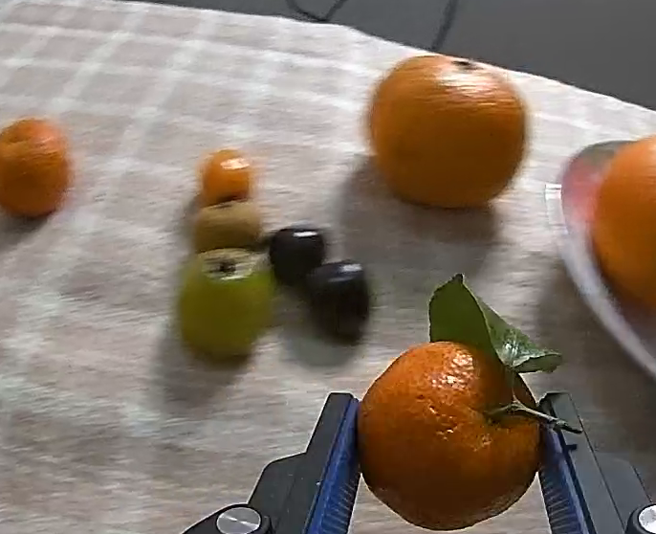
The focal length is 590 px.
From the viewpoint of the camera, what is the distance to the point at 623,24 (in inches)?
23.34

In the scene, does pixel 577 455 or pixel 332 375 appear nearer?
pixel 577 455

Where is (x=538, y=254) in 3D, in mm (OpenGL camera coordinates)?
(92, 6, -248)

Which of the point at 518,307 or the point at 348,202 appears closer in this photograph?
the point at 518,307

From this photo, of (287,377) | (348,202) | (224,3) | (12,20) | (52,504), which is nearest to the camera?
(52,504)

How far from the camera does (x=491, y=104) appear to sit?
0.224 meters

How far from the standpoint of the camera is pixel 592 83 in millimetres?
656

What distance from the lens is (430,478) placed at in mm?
100

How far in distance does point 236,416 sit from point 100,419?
0.141ft

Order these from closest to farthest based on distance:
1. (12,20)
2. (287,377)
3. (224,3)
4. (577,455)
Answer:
(577,455) < (287,377) < (12,20) < (224,3)

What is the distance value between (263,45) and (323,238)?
0.177m

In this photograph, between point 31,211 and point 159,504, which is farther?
point 31,211

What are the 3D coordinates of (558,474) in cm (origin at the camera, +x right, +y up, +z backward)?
(3.8, -3.6, -9.0)

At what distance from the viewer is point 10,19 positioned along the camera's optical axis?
32.7 centimetres

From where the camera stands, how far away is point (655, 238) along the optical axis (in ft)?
0.633

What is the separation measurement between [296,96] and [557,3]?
444 millimetres

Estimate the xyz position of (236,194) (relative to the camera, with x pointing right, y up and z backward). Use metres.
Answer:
(-0.036, 0.028, -0.229)

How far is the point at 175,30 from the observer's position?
0.336 metres

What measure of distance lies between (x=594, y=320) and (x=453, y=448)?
0.498ft

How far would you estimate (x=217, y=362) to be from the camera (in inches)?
7.42

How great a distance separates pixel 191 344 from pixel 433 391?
0.107 m

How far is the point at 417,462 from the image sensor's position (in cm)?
10.0

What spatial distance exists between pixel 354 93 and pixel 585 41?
451 millimetres
